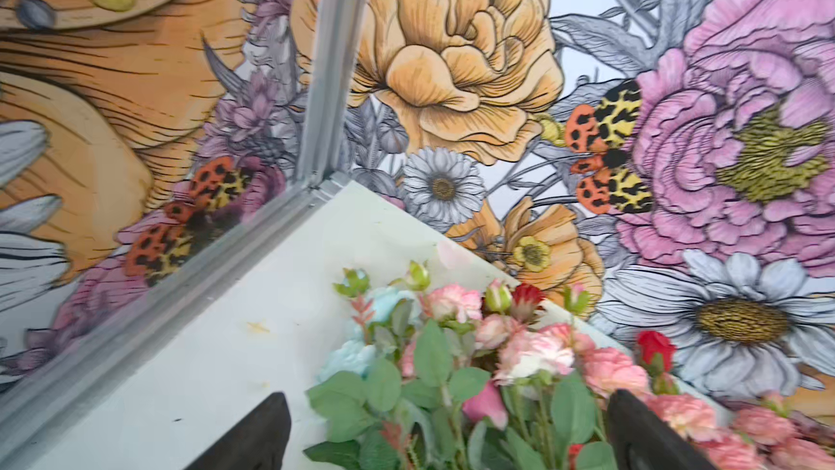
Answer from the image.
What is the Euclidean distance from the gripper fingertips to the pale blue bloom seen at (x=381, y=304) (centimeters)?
22.8
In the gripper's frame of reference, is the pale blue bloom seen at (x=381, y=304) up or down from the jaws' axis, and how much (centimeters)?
down by 11.4
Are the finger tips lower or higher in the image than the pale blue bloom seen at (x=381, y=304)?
lower
